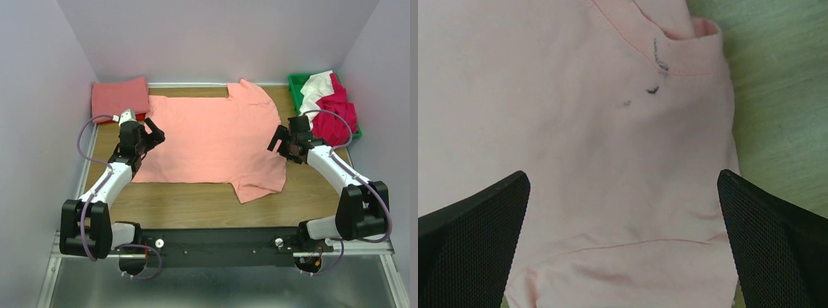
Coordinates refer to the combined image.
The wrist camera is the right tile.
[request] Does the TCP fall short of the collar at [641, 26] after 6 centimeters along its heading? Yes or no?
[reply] Yes
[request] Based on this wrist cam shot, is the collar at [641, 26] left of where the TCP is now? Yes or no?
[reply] No
